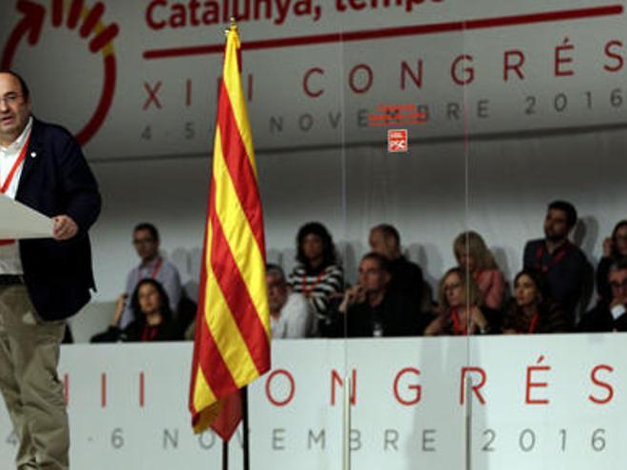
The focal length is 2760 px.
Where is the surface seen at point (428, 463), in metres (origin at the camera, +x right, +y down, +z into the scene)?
(0.40, 0.80, 9.67)

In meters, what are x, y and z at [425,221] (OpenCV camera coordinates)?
(0.42, -0.05, 10.36)

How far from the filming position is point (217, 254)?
9473 mm

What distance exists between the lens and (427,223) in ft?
33.8

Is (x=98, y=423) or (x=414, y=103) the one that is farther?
(x=98, y=423)

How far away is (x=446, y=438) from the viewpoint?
9.46 meters

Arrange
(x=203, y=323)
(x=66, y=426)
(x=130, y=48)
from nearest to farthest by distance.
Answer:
(x=66, y=426) < (x=203, y=323) < (x=130, y=48)

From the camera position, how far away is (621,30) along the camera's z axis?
12.3 meters

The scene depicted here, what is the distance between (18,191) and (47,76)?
6.93m

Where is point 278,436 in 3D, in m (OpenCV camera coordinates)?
(-0.15, 0.84, 11.57)

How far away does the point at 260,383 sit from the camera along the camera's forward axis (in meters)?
11.8

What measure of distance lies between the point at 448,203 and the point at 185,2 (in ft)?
13.6

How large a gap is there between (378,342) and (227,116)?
1.10m

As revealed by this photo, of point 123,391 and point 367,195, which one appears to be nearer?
point 367,195

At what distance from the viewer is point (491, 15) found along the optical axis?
41.5ft

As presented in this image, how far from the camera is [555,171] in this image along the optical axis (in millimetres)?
12957

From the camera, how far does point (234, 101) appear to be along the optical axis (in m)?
9.64

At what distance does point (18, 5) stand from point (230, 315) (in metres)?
5.91

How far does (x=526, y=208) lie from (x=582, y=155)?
0.36 m

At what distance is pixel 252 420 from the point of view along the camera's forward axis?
38.5ft

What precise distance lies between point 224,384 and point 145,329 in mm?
4453

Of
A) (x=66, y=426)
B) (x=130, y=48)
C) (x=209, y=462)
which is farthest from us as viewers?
(x=130, y=48)

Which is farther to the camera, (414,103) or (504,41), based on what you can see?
(504,41)
